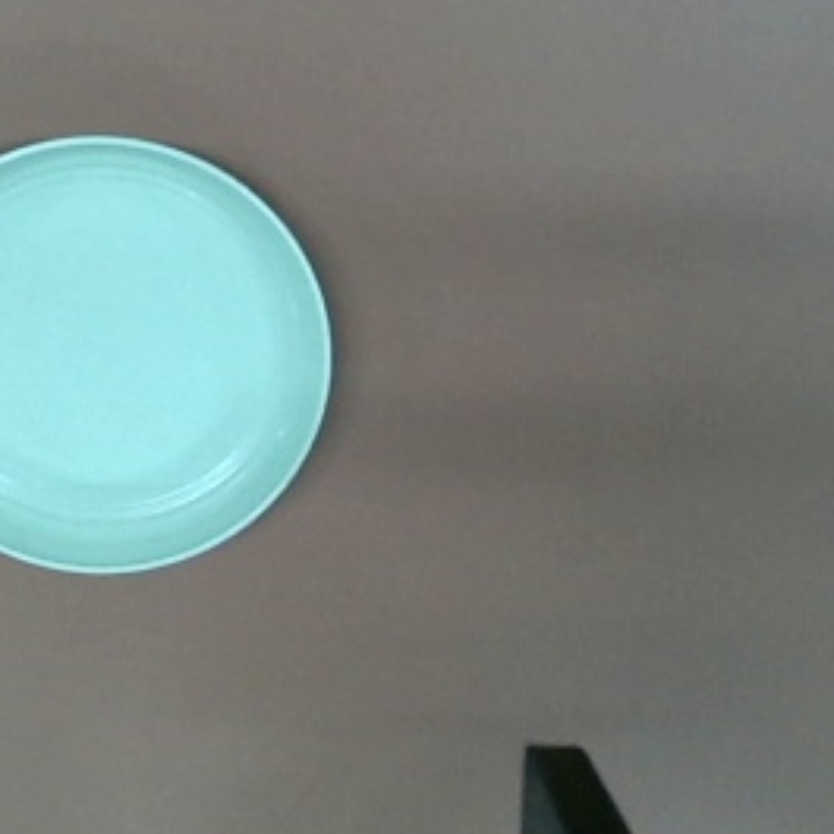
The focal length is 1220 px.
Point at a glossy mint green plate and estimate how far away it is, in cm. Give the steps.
Location: (99, 322)
Endpoints: (99, 140), (99, 571)
Apparent span = 571 - 140 = 431 px
Actual span ≈ 19.7 cm
Distance from the camera = focal length · actual span / apparent span = 1220 · 19.7 / 431 = 55.8 cm
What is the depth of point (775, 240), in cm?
54.8
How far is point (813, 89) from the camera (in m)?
0.527
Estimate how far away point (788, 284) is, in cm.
55.5
